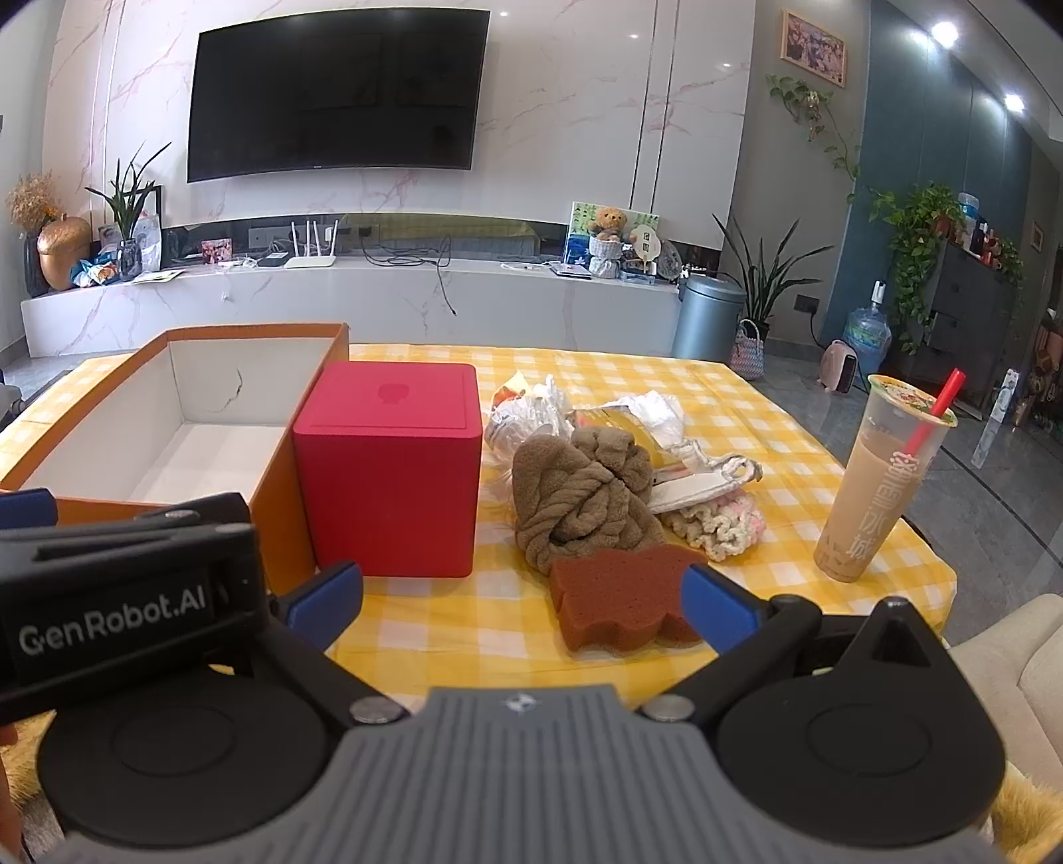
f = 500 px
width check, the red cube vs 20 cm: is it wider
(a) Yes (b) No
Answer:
b
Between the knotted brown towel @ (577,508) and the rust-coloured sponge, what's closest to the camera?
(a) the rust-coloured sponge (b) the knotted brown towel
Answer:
a
